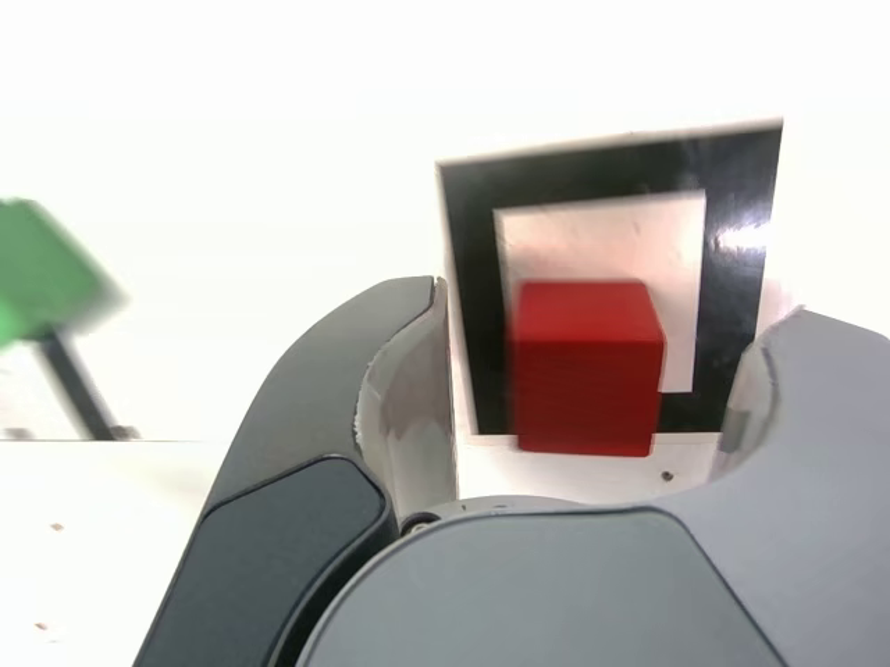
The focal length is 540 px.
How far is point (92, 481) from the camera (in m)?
0.275
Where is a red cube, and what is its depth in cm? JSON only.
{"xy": [588, 339], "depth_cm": 14.5}
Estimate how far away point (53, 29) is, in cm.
17.0
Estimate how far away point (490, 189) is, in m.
0.170
